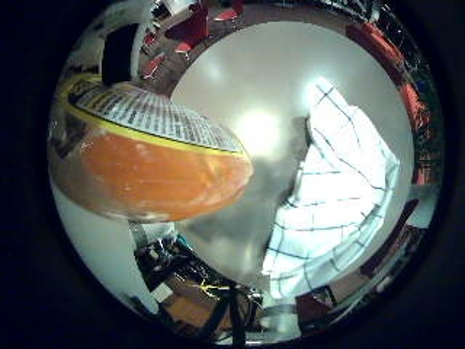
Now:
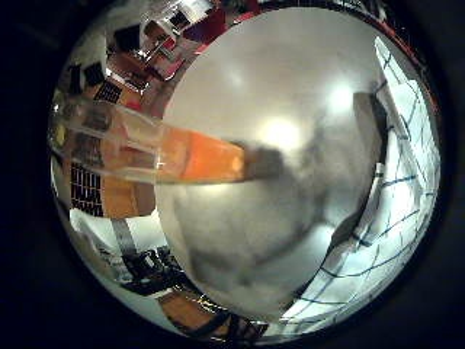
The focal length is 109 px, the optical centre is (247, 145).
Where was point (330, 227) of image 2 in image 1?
[273, 195]
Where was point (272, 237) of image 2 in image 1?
[243, 201]
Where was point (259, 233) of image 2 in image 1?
[236, 199]
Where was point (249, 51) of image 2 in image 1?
[226, 78]
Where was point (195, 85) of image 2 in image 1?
[186, 103]
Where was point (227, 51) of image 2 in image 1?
[209, 74]
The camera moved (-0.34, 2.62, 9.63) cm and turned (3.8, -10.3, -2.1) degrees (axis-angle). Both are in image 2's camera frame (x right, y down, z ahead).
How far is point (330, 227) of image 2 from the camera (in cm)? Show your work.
In image 1: (273, 195)
Lens distortion: too large to triangulate
Estimated depth ≈ 7.1 cm
